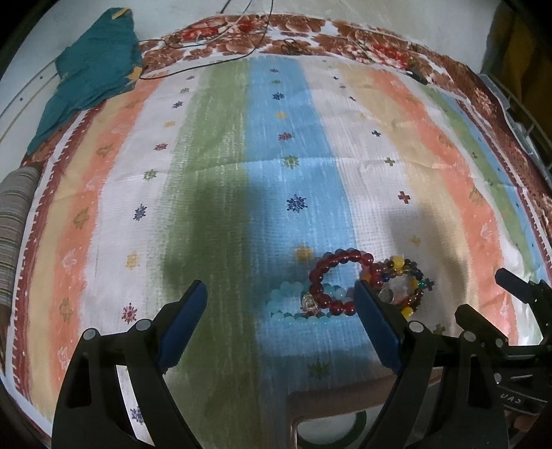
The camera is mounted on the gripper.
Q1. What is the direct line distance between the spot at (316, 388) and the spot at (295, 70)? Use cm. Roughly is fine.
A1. About 56 cm

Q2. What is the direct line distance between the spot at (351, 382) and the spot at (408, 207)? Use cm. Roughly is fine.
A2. About 21 cm

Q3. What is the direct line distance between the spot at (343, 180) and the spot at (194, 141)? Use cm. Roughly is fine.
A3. About 22 cm

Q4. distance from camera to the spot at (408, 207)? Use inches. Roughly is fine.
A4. About 9 in

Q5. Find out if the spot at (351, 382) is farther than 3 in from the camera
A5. Yes

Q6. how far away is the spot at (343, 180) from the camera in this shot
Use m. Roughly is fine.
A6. About 0.25 m

